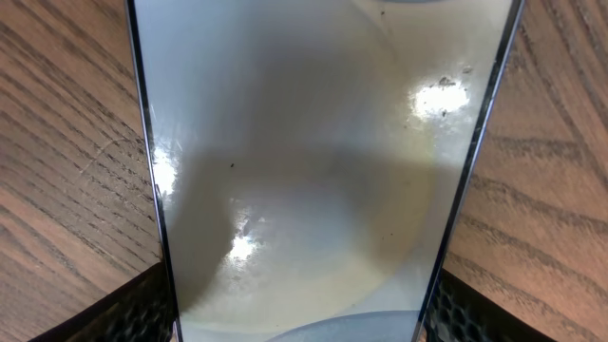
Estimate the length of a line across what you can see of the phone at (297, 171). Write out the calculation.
Real size ≈ 8.2 cm
Edge pixels: (151, 171), (470, 171)
Size in the image = 470 − 151 = 319 px
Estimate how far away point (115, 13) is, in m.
0.068
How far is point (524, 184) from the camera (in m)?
0.084
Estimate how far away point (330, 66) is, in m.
0.068
